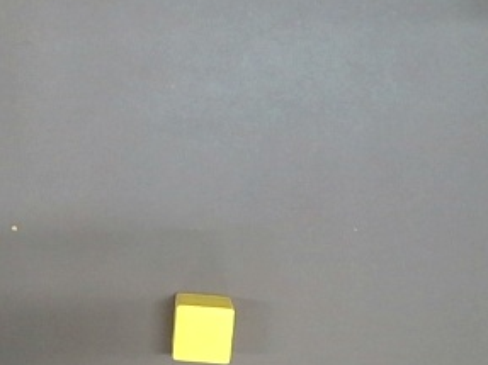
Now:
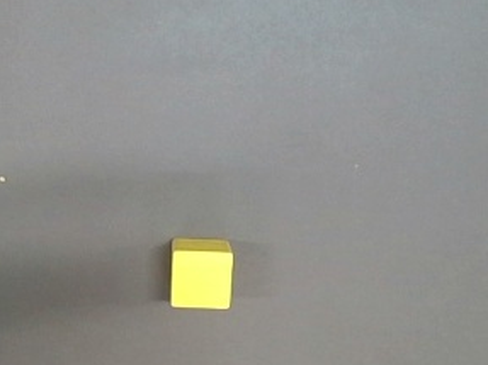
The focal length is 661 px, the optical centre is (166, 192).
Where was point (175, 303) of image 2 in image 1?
[177, 356]
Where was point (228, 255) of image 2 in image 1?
[230, 311]
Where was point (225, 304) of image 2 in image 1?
[225, 359]
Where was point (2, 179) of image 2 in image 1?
[14, 227]
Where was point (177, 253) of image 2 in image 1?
[180, 308]
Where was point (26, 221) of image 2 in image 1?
[34, 270]
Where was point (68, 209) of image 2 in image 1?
[76, 260]
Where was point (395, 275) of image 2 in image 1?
[391, 338]
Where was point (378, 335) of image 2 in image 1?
out of view
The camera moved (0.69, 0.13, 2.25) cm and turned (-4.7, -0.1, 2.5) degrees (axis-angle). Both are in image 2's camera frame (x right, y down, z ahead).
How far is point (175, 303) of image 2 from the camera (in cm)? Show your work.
Same point in image 1: (177, 356)
Lens distortion: small
Corrected for the turn = (177, 356) rotated by (4.7, 0.1, -2.5) degrees = (184, 299)
Shift in x = 184 − 175 = 9 px, too small to triangulate
Estimated depth ≈ 54.5 cm
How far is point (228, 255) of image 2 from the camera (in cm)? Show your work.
Same point in image 1: (230, 311)
Lens distortion: small
Corrected for the turn = (230, 311) rotated by (4.7, 0.1, -2.5) degrees = (234, 253)
Shift in x = 234 − 228 = 6 px, too small to triangulate
Estimated depth ≈ 53.6 cm
